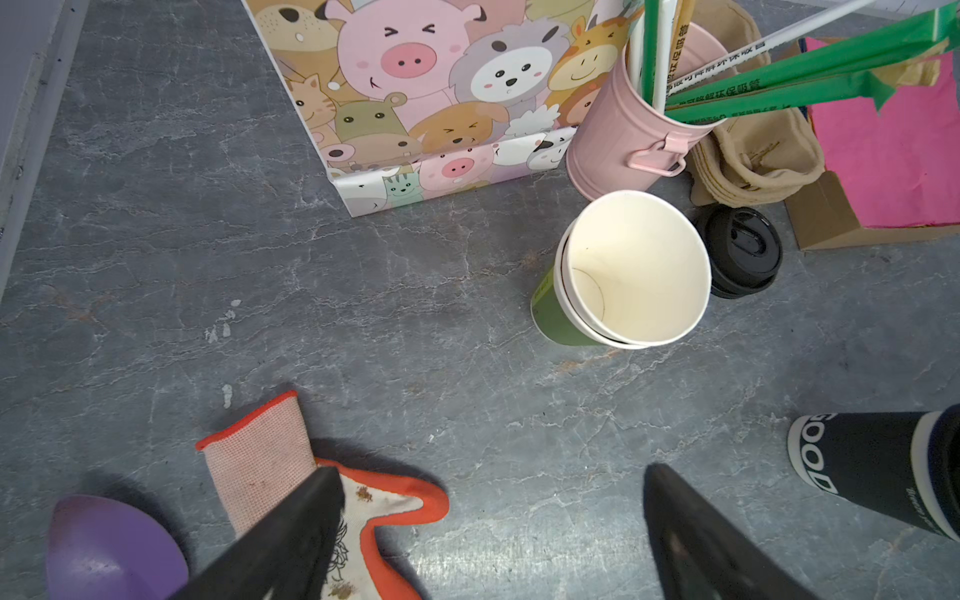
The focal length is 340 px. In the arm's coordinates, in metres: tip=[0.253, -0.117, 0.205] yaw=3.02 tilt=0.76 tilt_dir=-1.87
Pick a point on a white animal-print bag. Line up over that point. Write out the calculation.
White animal-print bag: at (415, 78)
Going straight down, the gripper lands at: (444, 428)
Error right in the image: about -0.029 m
Error up in the image: about 0.175 m
Image right, in the arm's axes = (cos(yaw), sin(yaw)) = (cos(3.02), sin(3.02)) = (-0.993, 0.121)
Image up, in the arm's axes = (-sin(yaw), cos(yaw)) = (-0.121, -0.993)
Move = error right * image right + error up * image up = -0.029 * (-0.993, 0.121) + 0.175 * (-0.121, -0.993) = (0.008, -0.177) m
Goal = tip + move = (0.253, -0.117) + (0.008, -0.177) = (0.261, -0.294) m
Distance to move = sqrt(0.008^2 + (-0.177)^2) = 0.177 m
Already lined up (within 0.02 m)? 0.177 >= 0.02, so no
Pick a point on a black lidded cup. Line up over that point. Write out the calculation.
Black lidded cup: at (873, 467)
Going straight down, the gripper lands at: (444, 428)
Error right in the image: about 0.321 m
Error up in the image: about -0.026 m
Image right, in the arm's axes = (cos(yaw), sin(yaw)) = (cos(3.02), sin(3.02)) = (-0.993, 0.121)
Image up, in the arm's axes = (-sin(yaw), cos(yaw)) = (-0.121, -0.993)
Move = error right * image right + error up * image up = 0.321 * (-0.993, 0.121) + (-0.026) * (-0.121, -0.993) = (-0.316, 0.065) m
Goal = tip + move = (0.253, -0.117) + (-0.316, 0.065) = (-0.063, -0.052) m
Distance to move = sqrt((-0.316)^2 + 0.065^2) = 0.323 m
Already lined up (within 0.02 m)? 0.323 >= 0.02, so no
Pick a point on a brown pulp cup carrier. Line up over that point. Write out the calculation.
Brown pulp cup carrier: at (763, 155)
Going straight down, the gripper lands at: (444, 428)
Error right in the image: about 0.307 m
Error up in the image: about 0.241 m
Image right, in the arm's axes = (cos(yaw), sin(yaw)) = (cos(3.02), sin(3.02)) = (-0.993, 0.121)
Image up, in the arm's axes = (-sin(yaw), cos(yaw)) = (-0.121, -0.993)
Move = error right * image right + error up * image up = 0.307 * (-0.993, 0.121) + 0.241 * (-0.121, -0.993) = (-0.334, -0.202) m
Goal = tip + move = (0.253, -0.117) + (-0.334, -0.202) = (-0.081, -0.319) m
Distance to move = sqrt((-0.334)^2 + (-0.202)^2) = 0.390 m
Already lined up (within 0.02 m)? 0.390 >= 0.02, so no
